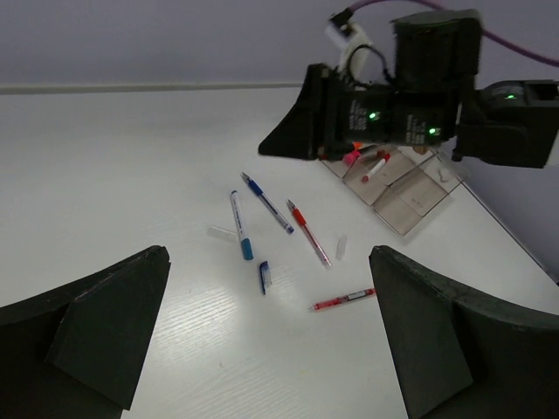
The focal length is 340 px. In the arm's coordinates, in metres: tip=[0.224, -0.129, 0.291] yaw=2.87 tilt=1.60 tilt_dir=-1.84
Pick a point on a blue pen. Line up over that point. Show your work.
Blue pen: pixel (284, 223)
Going straight down, the gripper lands at: (194, 397)
Error right in the picture ≈ 0.100 m
Error up in the picture ≈ 0.254 m
Picture right, in the arm's axes = (cos(yaw), sin(yaw)) = (cos(2.87), sin(2.87)) = (-0.963, 0.268)
Picture up, in the arm's axes = (-sin(yaw), cos(yaw)) = (-0.268, -0.963)
Move = error right × picture right + error up × picture up = 0.100 × (-0.963, 0.268) + 0.254 × (-0.268, -0.963) = (-0.164, -0.218) m
Goal = tip + move = (0.224, -0.129) + (-0.164, -0.218) = (0.060, -0.347) m
Distance to move = √((-0.164)² + (-0.218)²) = 0.273 m
Lined up to begin with (within 0.02 m)? 0.273 ≥ 0.02, so no
